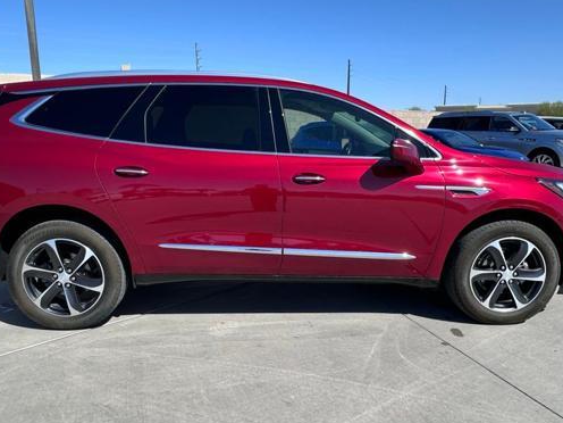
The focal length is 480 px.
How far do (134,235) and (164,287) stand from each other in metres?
1.27

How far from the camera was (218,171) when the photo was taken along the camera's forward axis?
340 cm

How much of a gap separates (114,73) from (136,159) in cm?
84

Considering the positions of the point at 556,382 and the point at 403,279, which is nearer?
the point at 556,382

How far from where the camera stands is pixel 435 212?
11.5ft

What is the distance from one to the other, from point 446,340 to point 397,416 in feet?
3.58

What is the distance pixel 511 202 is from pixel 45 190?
3.37 metres

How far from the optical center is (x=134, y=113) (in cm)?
354

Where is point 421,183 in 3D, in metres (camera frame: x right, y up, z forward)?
(1.01, 0.20, 3.47)

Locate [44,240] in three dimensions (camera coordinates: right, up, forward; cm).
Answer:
(-171, -21, 346)

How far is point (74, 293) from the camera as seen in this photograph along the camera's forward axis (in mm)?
3575

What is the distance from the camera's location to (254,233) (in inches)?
137

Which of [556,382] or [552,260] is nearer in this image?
[556,382]

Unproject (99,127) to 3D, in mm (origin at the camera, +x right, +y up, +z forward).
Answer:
(-1327, 606, 3516)

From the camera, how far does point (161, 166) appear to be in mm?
3403

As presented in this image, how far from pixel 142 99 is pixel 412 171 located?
2047 millimetres

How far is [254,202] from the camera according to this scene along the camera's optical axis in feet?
11.2

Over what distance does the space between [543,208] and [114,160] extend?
10.4ft

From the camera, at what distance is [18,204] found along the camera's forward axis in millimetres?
3411

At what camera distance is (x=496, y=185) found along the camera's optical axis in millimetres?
3531
